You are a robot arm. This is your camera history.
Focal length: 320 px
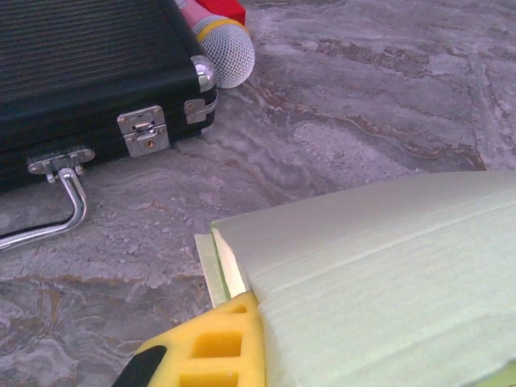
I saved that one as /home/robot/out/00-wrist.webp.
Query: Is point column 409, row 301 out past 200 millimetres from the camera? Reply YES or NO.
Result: NO.
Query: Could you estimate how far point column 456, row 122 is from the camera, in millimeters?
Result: About 290 millimetres.
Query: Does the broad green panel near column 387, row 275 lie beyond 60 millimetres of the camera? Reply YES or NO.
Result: YES.
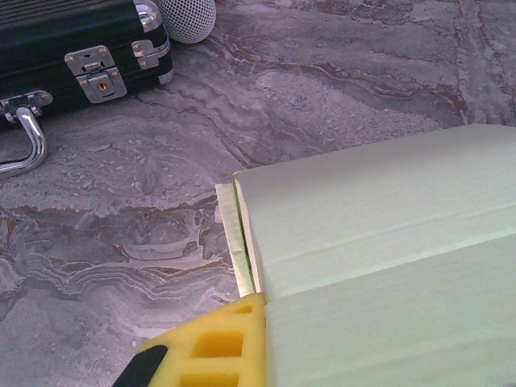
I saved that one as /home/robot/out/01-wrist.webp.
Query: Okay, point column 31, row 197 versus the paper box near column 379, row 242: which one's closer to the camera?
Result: The paper box near column 379, row 242.
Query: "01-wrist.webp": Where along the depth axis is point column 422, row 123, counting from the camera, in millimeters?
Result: About 237 millimetres.
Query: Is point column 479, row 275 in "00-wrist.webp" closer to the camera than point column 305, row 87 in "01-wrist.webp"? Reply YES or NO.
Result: YES.
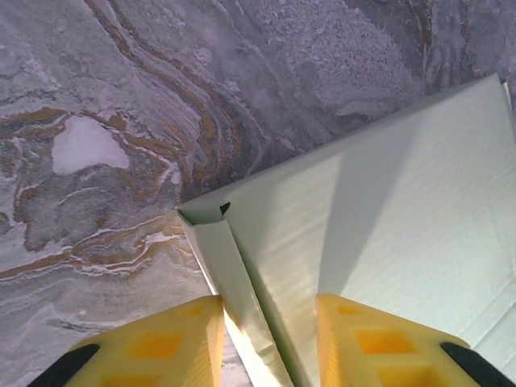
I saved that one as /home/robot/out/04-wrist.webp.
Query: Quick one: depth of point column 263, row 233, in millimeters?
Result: About 86 millimetres.
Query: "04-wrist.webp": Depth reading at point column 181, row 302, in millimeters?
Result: About 114 millimetres.
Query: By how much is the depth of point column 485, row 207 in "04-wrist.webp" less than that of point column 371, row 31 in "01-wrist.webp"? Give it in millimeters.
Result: 160 millimetres.
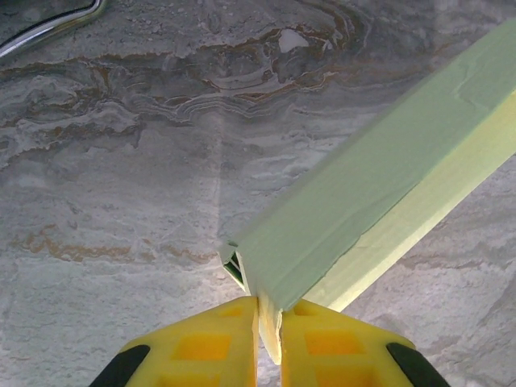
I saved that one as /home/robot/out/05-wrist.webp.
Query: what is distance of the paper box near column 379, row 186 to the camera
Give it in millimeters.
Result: About 105 millimetres.
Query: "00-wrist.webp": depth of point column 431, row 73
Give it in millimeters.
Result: About 320 millimetres.
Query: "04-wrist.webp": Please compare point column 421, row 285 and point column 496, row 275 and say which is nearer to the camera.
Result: Point column 421, row 285.
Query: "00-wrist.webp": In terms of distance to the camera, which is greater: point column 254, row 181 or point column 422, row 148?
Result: Point column 422, row 148.
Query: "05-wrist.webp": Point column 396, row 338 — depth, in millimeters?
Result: About 65 millimetres.
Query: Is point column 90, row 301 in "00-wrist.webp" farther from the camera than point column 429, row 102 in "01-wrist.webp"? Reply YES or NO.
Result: NO.
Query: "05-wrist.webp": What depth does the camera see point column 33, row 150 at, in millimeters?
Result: About 203 millimetres.
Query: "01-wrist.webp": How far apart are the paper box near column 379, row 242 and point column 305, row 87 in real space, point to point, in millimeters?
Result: About 196 millimetres.
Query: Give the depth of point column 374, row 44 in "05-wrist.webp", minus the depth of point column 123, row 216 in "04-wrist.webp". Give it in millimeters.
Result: 134 millimetres.
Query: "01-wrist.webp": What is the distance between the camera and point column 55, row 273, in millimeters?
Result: About 178 millimetres.
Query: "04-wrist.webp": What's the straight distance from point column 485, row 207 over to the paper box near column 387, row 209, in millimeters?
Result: About 59 millimetres.
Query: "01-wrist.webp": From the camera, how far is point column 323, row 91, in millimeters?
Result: About 253 millimetres.
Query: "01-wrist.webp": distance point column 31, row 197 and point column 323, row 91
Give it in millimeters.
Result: About 221 millimetres.
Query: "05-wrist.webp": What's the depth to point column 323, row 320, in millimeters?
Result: About 73 millimetres.
